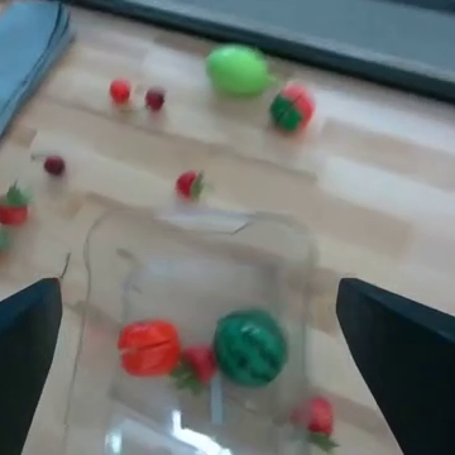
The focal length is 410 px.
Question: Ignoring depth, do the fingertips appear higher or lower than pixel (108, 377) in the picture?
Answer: higher

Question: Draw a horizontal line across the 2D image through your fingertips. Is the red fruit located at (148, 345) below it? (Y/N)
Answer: Y

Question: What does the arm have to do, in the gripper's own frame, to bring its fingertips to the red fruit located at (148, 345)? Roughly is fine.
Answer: 3 centimeters to the left, then 15 centimeters down, then 18 centimeters forward

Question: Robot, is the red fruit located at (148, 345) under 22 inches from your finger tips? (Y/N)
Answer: Y

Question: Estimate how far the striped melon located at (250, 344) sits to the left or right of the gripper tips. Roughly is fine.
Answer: 5 centimeters to the right

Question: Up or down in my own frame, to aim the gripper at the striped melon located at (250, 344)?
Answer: down

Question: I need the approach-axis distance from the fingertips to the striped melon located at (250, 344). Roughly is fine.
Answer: 17 centimeters

